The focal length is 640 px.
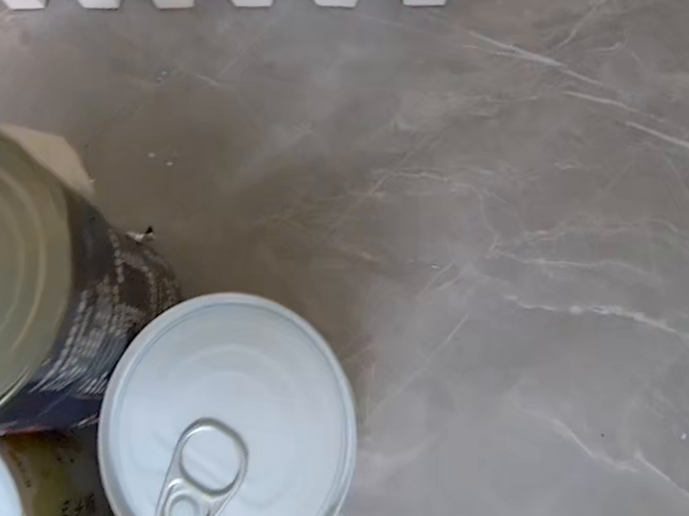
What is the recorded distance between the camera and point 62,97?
27.3 cm

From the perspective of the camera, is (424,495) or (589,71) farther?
(589,71)

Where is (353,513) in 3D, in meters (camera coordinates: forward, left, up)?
(0.237, -0.002, -0.085)

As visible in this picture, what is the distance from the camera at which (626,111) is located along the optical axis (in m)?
0.270

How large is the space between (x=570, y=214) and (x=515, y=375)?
2.42 inches

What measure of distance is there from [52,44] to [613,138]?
242mm

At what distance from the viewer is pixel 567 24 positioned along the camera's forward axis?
279mm

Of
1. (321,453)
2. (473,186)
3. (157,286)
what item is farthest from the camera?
(473,186)

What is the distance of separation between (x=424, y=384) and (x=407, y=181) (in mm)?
74

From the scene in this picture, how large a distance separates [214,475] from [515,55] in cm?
19.5

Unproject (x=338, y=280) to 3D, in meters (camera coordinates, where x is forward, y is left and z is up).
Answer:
(0.255, 0.004, -0.008)

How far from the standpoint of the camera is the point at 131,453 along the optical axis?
18.2 centimetres

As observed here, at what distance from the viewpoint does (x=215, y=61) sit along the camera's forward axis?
0.906ft

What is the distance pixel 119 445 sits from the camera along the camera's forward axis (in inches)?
7.17

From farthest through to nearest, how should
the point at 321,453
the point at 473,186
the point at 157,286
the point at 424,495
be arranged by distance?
the point at 473,186 → the point at 424,495 → the point at 157,286 → the point at 321,453

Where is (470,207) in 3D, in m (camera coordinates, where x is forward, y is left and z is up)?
(0.262, -0.047, 0.019)

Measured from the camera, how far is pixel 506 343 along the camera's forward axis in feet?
0.823

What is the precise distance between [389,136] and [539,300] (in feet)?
0.269

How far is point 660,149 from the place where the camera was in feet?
0.877

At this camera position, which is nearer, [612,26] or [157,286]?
[157,286]

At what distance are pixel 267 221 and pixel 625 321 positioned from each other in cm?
13.6

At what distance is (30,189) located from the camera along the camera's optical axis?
0.492ft
